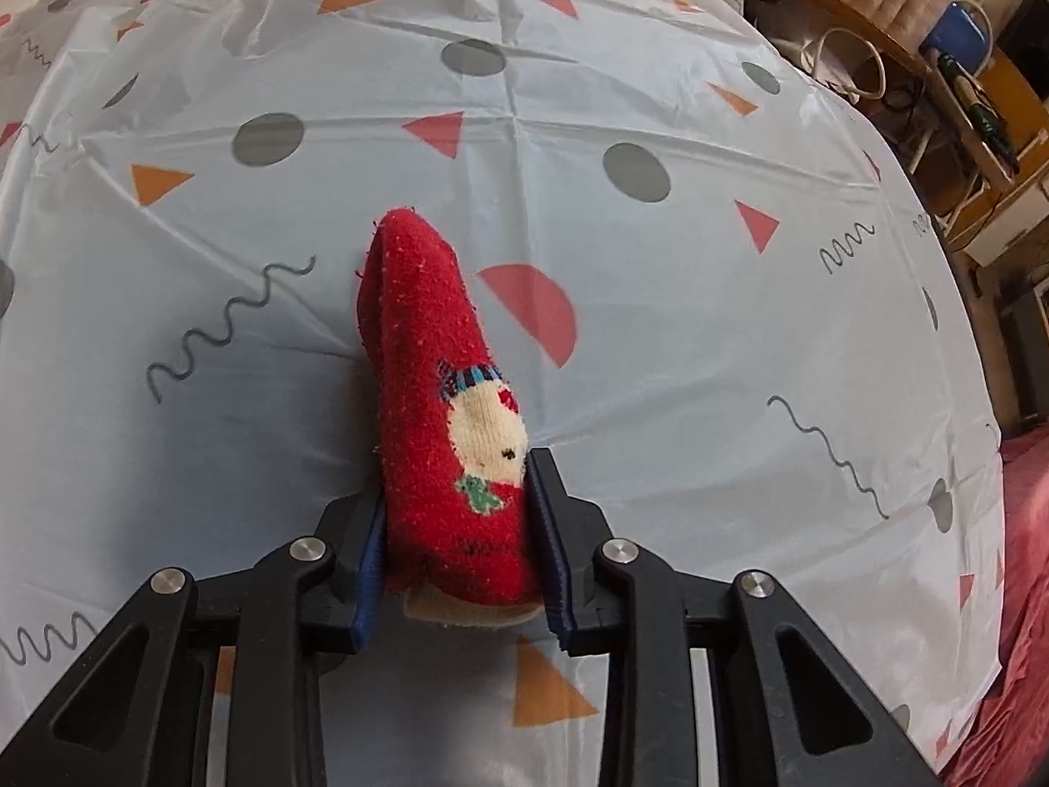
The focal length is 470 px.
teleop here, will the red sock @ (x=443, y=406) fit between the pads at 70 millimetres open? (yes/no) Yes.
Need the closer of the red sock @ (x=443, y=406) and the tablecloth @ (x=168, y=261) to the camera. The red sock.
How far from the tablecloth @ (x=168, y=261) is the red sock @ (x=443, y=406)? Around 115 millimetres.
